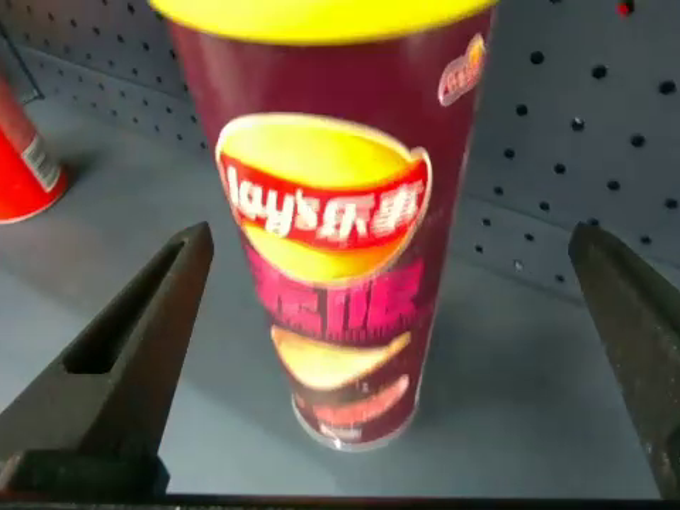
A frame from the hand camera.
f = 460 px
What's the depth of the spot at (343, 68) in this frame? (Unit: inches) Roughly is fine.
3 in
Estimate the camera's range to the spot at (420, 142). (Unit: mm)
89 mm
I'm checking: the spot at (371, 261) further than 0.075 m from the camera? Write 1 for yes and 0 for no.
1
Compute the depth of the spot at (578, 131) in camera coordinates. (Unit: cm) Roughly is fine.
22 cm
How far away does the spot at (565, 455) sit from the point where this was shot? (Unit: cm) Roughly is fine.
23 cm
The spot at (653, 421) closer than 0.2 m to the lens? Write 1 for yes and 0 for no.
1
